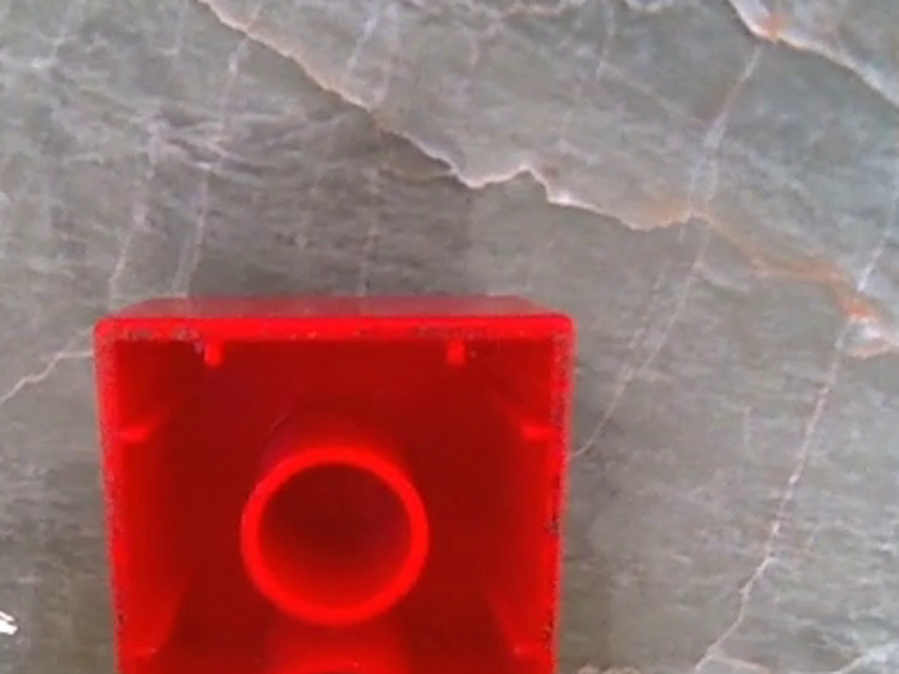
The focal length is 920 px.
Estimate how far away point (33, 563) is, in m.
0.089
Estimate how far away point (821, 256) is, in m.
0.084
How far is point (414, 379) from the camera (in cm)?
7.4
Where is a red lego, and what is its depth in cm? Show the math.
Location: (349, 586)
Edges: (119, 651), (551, 651)
Apparent size = 551 - 119 = 432 px
Physical size: about 3.1 cm
Distance = focal length * physical size / apparent size = 920 * 3.1 / 432 = 6.6 cm
